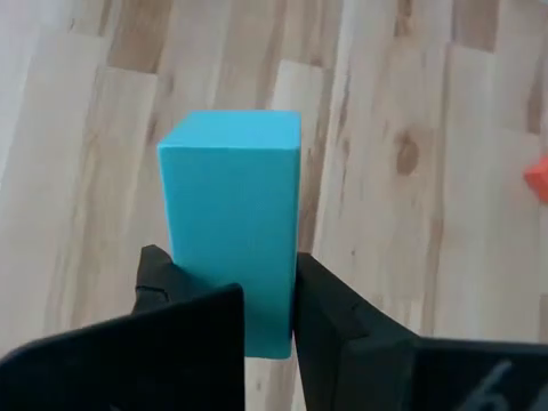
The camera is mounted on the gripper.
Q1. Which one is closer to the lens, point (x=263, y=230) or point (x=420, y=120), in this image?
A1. Point (x=263, y=230).

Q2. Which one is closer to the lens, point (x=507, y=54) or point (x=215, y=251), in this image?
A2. Point (x=215, y=251).

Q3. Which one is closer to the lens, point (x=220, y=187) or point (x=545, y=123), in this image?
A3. Point (x=220, y=187).

